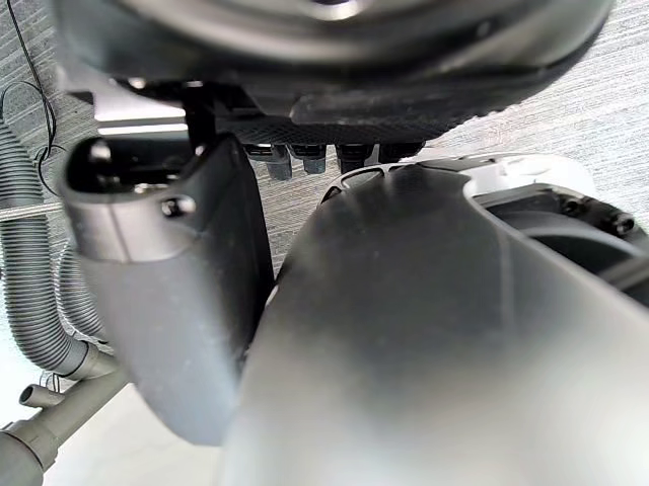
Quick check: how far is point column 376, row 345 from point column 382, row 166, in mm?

84 mm

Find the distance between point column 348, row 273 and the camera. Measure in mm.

72 mm

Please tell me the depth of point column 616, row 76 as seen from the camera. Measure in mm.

482 mm

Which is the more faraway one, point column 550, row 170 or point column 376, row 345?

point column 550, row 170

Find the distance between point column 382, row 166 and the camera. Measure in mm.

122 mm

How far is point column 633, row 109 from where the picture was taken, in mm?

492 mm

